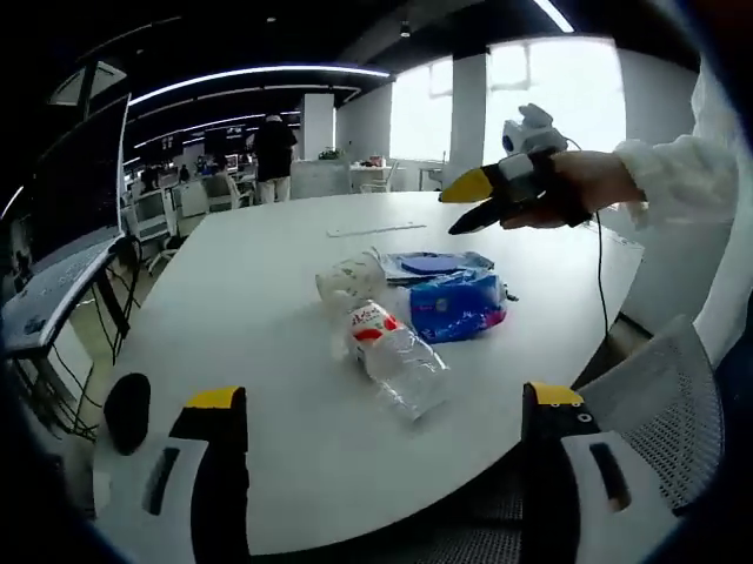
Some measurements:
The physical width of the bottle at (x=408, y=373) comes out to 58 mm.
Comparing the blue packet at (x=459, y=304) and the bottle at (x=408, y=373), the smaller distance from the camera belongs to the bottle.
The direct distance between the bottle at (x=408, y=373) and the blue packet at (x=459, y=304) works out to 147 mm.
